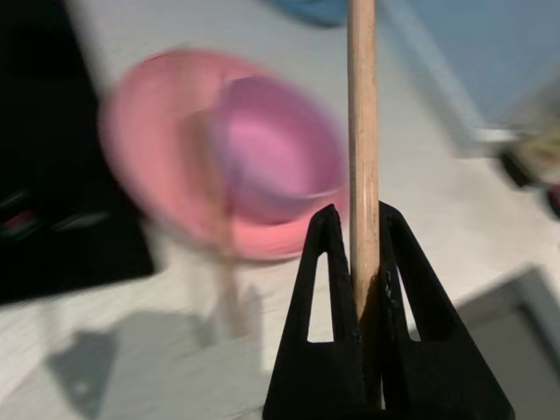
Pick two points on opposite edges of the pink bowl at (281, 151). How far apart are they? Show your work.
True span: about 12.0 cm
Endpoints: (255, 76), (303, 212)
Span in the image = sqrt((303 - 255)^2 + (212 - 76)^2) = 144 px
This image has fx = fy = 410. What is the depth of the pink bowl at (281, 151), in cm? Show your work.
Distance = focal length * true span / span in the image = 410 * 12.0 / 144 = 34.2 cm
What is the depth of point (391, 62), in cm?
56.8
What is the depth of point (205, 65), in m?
0.349
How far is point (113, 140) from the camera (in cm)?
27.1
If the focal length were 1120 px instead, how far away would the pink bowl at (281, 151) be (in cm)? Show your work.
Distance = focal length * true span / span in the image = 1120 * 12.0 / 144 = 93.3 cm
